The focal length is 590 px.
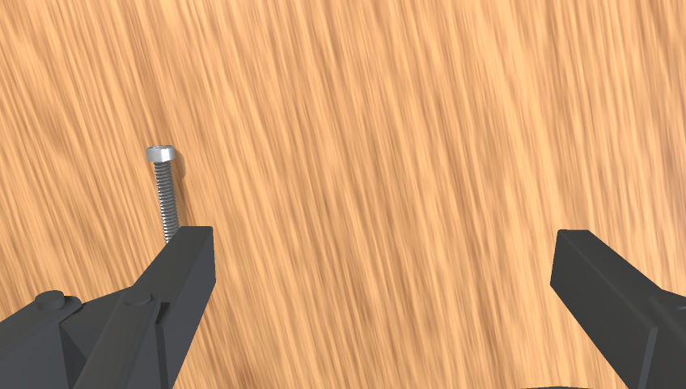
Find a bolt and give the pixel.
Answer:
(165, 187)

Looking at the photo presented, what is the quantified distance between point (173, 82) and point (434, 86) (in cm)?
11.9

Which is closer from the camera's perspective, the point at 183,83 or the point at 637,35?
the point at 637,35

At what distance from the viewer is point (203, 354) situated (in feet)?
0.987

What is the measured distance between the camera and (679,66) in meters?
0.248

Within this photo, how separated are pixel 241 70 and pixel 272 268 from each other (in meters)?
0.095

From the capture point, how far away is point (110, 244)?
29.3 centimetres

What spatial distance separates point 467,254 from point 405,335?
5.0cm

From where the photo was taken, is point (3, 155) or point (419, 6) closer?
point (419, 6)

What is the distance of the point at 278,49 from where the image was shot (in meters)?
0.263

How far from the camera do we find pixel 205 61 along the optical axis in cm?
26.8

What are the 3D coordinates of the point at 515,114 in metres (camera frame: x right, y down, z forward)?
(0.076, -0.035, 0.259)

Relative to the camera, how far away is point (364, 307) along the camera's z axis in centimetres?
28.6

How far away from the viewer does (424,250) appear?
27.7 cm

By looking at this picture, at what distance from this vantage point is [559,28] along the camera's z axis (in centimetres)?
25.0

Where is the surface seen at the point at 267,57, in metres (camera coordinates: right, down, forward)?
(-0.034, -0.061, 0.265)

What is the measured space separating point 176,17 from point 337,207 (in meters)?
0.113
